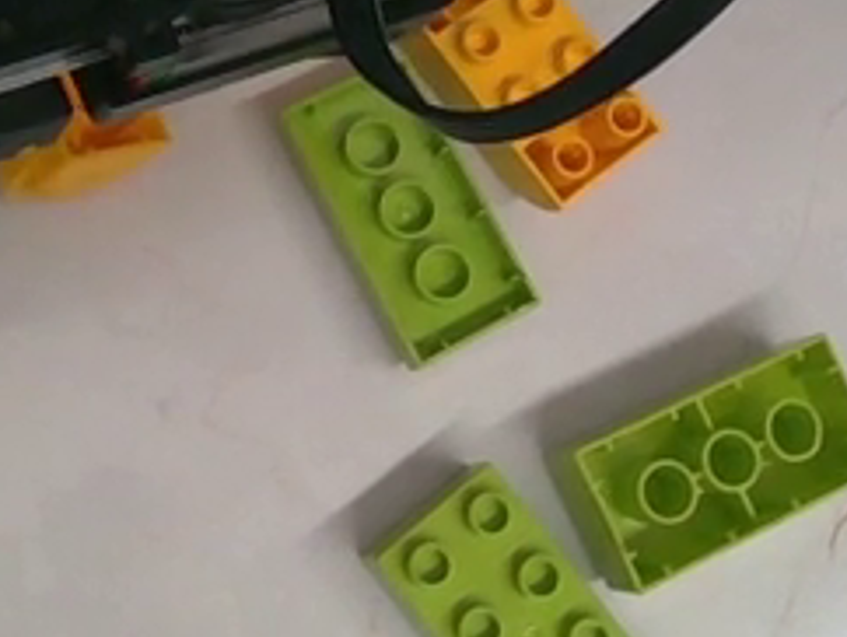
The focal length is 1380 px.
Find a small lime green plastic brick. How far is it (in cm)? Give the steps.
Pixel: (743, 453)
Edges: (688, 401), (753, 532)
Span in pixels = sqrt((753 - 688)^2 + (532 - 401)^2) = 146 px
Actual span: about 3.0 cm
Depth = focal length * actual span / span in pixels = 1380 * 3.0 / 146 = 28.4 cm
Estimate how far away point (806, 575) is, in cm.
30.8
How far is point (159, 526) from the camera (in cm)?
29.1
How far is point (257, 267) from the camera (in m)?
0.306
